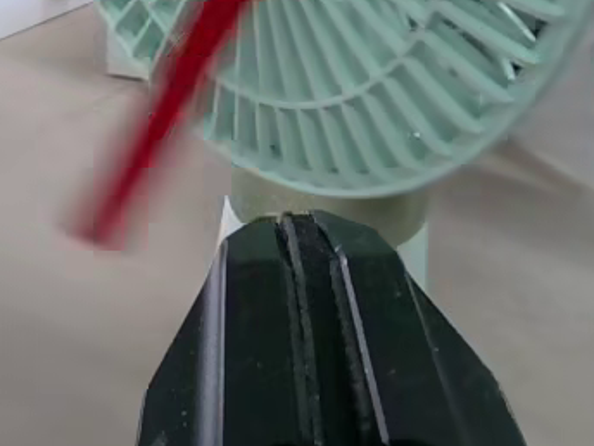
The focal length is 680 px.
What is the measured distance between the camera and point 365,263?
74 millimetres

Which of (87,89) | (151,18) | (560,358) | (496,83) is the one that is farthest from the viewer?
(87,89)

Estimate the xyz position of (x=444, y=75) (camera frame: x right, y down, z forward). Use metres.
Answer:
(0.028, -0.028, 0.131)

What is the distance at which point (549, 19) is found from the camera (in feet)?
0.369

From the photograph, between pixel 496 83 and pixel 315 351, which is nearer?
pixel 315 351

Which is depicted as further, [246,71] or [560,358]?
[560,358]

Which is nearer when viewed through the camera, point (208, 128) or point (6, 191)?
point (208, 128)

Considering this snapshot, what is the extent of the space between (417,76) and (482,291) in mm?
170

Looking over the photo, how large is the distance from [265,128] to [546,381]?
0.503 ft

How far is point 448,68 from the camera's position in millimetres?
130

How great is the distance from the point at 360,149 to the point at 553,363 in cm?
15.3

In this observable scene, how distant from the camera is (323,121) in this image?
0.491 feet

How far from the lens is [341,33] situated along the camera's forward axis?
0.141 metres

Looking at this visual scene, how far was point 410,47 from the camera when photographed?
13.1 cm

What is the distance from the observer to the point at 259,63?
0.154 metres

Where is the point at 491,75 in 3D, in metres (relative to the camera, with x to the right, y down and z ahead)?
(0.035, -0.027, 0.123)

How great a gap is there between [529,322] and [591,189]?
0.125 meters

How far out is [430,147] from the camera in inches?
5.29

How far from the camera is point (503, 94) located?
12.1 centimetres

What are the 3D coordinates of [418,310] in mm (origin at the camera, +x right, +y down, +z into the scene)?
(12, 9, 69)

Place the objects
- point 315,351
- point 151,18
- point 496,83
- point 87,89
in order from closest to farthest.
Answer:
point 315,351, point 496,83, point 151,18, point 87,89

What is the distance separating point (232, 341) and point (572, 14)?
81 mm

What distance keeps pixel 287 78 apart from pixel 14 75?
286mm
